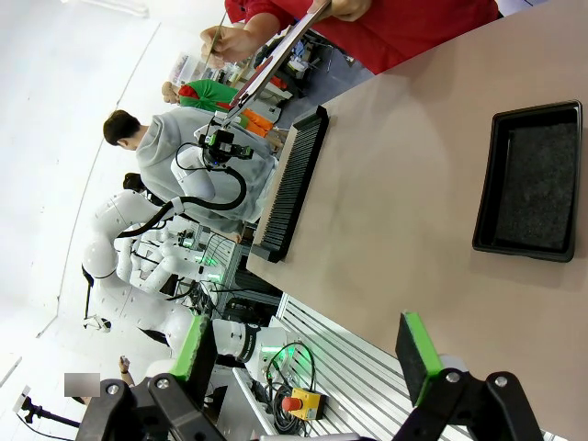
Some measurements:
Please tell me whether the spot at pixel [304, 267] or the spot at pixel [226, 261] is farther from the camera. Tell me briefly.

Probably the spot at pixel [226, 261].

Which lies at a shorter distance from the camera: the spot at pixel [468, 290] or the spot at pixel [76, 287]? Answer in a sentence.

The spot at pixel [468, 290] is in front.

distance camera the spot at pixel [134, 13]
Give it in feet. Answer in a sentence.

That's 13.5 ft.

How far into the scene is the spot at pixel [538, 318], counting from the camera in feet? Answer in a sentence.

The camera is 0.9 ft from the spot at pixel [538, 318].

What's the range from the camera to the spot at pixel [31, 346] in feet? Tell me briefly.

Depth: 10.2 ft.

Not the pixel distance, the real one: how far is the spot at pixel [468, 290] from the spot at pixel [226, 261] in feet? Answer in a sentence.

It comes to 6.2 ft.

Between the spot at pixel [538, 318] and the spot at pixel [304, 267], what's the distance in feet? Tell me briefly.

Approximately 1.9 ft.

